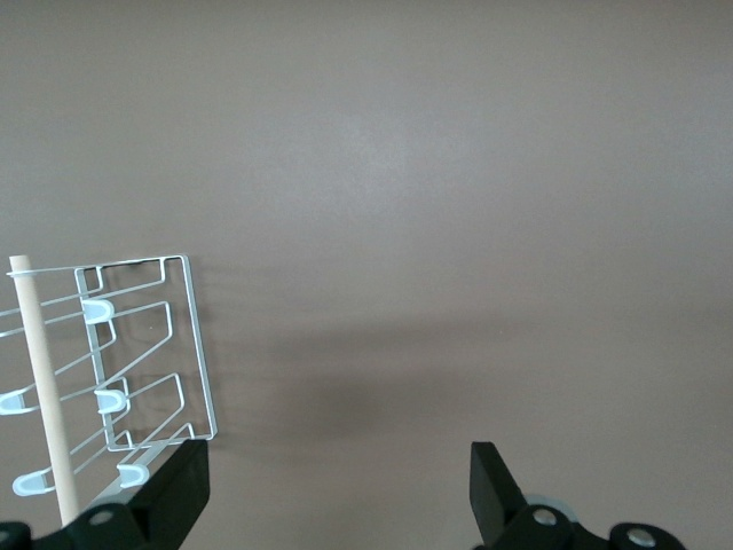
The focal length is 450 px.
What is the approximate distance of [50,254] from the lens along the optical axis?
0.53 meters

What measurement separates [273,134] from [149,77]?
154 mm

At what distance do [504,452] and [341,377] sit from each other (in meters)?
0.22

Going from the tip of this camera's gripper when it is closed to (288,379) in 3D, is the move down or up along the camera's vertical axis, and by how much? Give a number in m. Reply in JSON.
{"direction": "down", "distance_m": 0.059}

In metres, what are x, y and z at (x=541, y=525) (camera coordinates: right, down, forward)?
(0.039, 0.056, 0.100)

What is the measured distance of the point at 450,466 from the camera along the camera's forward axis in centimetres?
54.7

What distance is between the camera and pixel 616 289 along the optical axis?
1.706 feet

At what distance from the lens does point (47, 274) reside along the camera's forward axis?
52.7 cm

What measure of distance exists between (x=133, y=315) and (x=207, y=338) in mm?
94

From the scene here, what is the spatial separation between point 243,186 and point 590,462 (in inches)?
21.14

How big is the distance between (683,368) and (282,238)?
1.654ft

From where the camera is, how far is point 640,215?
51.0cm

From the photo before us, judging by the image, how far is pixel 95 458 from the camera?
0.55m

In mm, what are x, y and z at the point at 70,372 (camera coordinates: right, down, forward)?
(-368, 114, 540)

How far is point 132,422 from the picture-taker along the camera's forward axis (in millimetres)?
546

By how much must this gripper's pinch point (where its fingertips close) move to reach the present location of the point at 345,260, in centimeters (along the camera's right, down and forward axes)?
(-1.9, -8.5, 35.6)

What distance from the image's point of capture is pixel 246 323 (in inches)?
20.90

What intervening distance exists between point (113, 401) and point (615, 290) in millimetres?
538

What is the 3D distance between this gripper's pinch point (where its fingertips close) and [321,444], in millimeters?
410

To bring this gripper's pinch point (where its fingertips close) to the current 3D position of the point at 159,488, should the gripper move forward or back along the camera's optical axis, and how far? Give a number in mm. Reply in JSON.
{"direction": "back", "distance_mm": 47}

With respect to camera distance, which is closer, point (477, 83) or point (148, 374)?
point (477, 83)

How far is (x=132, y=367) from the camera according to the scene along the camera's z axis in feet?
1.77

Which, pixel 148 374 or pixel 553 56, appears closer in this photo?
pixel 553 56

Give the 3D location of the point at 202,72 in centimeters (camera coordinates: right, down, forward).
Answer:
(-19.0, -23.5, 49.9)
